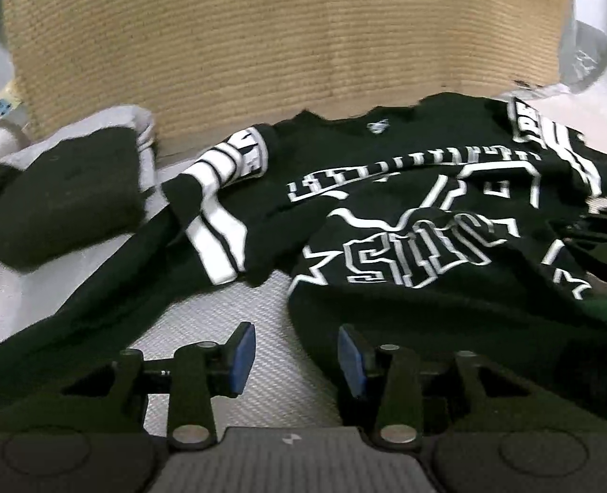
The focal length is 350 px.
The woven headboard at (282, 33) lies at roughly 17.4 inches from the camera.
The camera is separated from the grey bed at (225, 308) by 11.1 inches.
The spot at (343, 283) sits 9.0 inches from the camera.
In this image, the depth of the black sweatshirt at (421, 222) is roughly 10.1 inches.
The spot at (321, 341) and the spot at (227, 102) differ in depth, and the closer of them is the spot at (321, 341).
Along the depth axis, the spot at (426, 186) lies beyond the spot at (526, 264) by 5.3 inches.
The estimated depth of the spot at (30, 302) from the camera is 12.0 inches.
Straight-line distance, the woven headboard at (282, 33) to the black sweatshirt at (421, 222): 14.4 inches.
